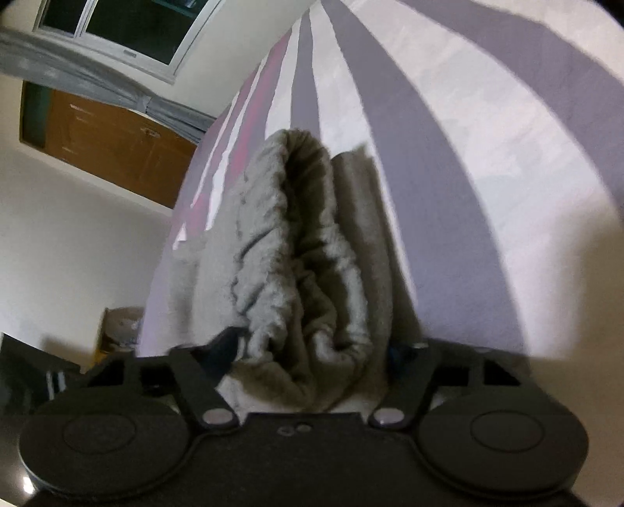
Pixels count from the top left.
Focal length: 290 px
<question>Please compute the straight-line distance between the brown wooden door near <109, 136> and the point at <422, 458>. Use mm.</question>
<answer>around 2588 mm</answer>
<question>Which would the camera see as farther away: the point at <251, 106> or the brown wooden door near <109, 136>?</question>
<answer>the brown wooden door near <109, 136></answer>
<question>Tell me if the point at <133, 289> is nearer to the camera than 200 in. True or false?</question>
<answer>true</answer>
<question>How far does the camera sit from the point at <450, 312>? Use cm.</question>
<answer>around 9.3 cm</answer>
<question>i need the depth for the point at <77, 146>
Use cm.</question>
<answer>around 173.8 cm</answer>
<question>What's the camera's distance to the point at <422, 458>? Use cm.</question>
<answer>around 4.3 cm</answer>
